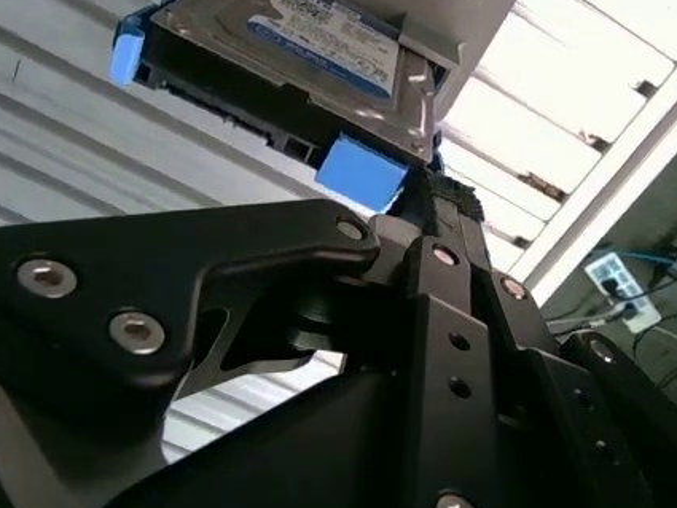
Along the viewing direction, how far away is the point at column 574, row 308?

Maybe 143.1 cm.

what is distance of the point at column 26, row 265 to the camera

The camera is 7.7 cm from the point at column 26, row 265.

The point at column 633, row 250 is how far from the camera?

It's about 132.2 cm away.

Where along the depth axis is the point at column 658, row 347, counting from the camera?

It's 144.9 cm away.

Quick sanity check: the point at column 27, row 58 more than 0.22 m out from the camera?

yes

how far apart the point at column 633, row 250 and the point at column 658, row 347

They're about 29.3 cm apart.

